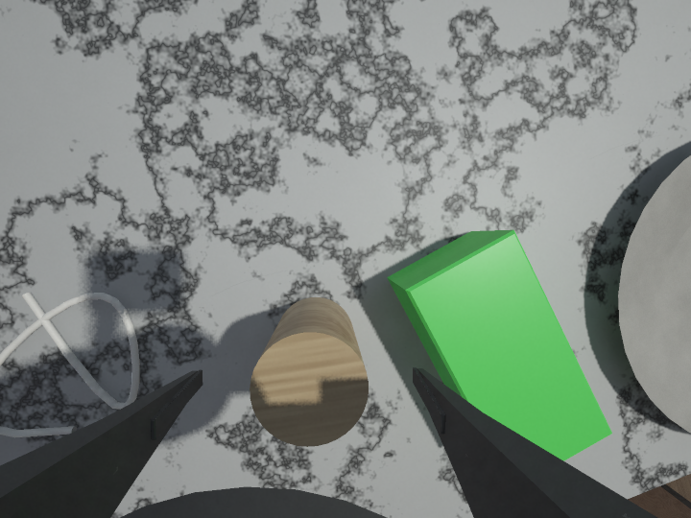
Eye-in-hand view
> What's the depth of the cylinder at (310, 376) in this frame?
I'd estimate 130 mm.
> Please give distance of the cylinder at (310, 376) from the block at (501, 341).
Somewhere around 97 mm.
> I want the depth gap: how far behind the block at (501, 341) is the spot at pixel (108, 271)?
Depth difference is 34 mm.
> What's the distance from my viewpoint to the spot at pixel (547, 192)?
It's about 206 mm away.
> Depth to the spot at pixel (504, 154), please.
It's about 203 mm away.
> How far away from the viewer does the spot at pixel (101, 313) sit?
Roughly 194 mm.
> Camera distance of the spot at pixel (96, 165)?
188 mm.
> Depth estimate for the spot at pixel (283, 2), please.
The camera is 188 mm from the spot at pixel (283, 2).
